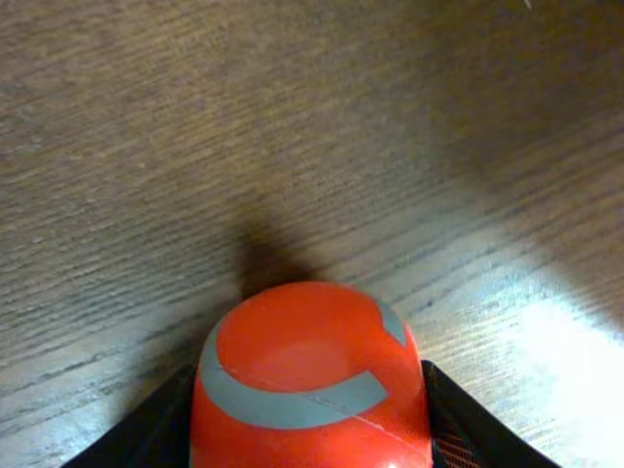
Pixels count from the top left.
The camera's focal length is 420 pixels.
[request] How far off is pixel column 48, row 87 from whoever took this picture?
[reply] ~9.8 cm.
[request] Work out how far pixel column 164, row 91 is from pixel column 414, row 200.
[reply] ~7.0 cm.
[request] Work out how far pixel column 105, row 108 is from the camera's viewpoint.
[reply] ~10.1 cm.
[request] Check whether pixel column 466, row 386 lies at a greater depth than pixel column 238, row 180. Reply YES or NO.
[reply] YES.
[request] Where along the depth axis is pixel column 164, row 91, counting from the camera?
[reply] ~10.1 cm.
